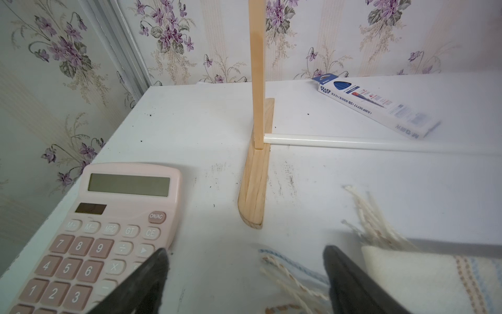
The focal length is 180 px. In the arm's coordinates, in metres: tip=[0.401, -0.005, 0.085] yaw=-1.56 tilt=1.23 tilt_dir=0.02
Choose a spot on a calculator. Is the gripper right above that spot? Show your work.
Calculator: pixel (121, 220)
Spot straight below the gripper: (251, 285)
Error right in the picture ~ -0.130 m
Error up in the picture ~ 0.049 m
Picture right, in the arm's axes = (cos(yaw), sin(yaw)) = (cos(-1.56), sin(-1.56)) = (0.011, -1.000)
Picture up, in the arm's axes = (-sin(yaw), cos(yaw)) = (1.000, 0.011)
Move = error right * picture right + error up * picture up = -0.130 * (0.011, -1.000) + 0.049 * (1.000, 0.011) = (0.048, 0.131) m
Target = tip + move = (0.401, -0.005) + (0.048, 0.131) = (0.449, 0.126) m
Distance to move = sqrt(0.048**2 + 0.131**2) = 0.140 m
Lined up (within 0.02 m)? 0.140 >= 0.02, so no
